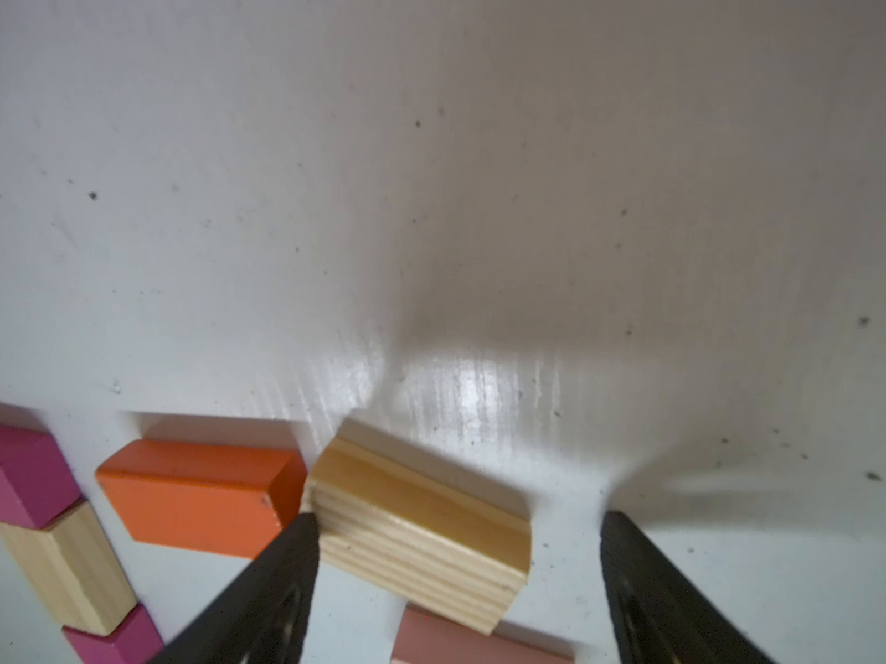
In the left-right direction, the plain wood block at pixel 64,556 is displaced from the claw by 5.7 inches left.
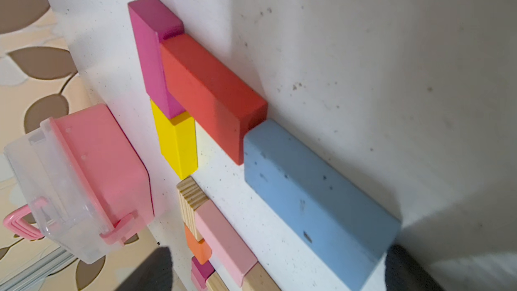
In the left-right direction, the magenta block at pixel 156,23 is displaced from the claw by 2.4 inches left.
